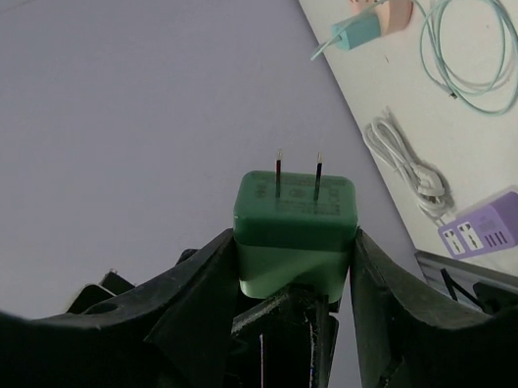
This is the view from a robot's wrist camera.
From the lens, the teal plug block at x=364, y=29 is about 17 in away.
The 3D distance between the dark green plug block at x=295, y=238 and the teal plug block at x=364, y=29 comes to 14 in.
